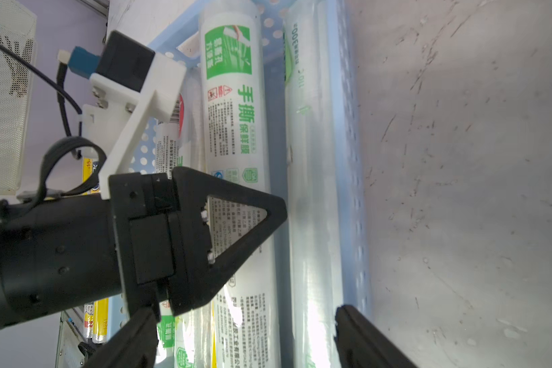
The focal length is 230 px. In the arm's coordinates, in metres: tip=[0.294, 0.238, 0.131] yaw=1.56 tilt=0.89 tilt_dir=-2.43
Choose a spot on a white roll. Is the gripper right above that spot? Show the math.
White roll: pixel (246, 319)
Going straight down, the gripper lands at: (314, 286)
Offset right in the picture ≈ -0.042 m
Offset up in the picture ≈ -0.023 m
Picture right, in the arm's axes = (cos(yaw), sin(yaw)) = (cos(1.56), sin(1.56)) = (0.011, 1.000)
Picture up, in the arm's axes = (-sin(yaw), cos(yaw)) = (-1.000, 0.011)
Move = offset right · picture right + offset up · picture up = -0.042 · (0.011, 1.000) + (-0.023) · (-1.000, 0.011) = (0.023, -0.042) m
Target = tip + move = (0.294, 0.238) + (0.023, -0.042) = (0.317, 0.196) m
Length of the move = √(0.023² + (-0.042)²) = 0.048 m
Lined up (within 0.02 m)? 0.048 ≥ 0.02, so no
